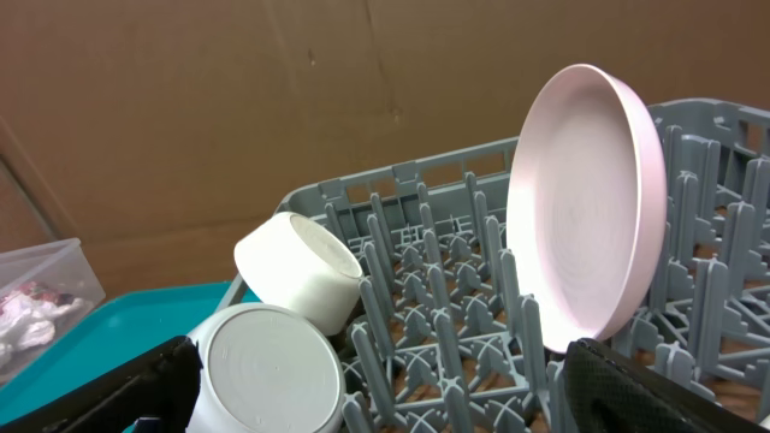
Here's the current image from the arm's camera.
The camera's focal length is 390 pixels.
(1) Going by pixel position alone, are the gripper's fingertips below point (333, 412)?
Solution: No.
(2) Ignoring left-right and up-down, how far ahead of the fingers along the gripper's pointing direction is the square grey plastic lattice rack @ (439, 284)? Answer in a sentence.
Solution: Looking down the gripper's axis, the fingertips are behind the square grey plastic lattice rack @ (439, 284) by 22.0 centimetres.
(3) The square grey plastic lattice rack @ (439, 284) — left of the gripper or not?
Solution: no
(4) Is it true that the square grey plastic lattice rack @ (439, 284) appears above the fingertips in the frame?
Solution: Yes.
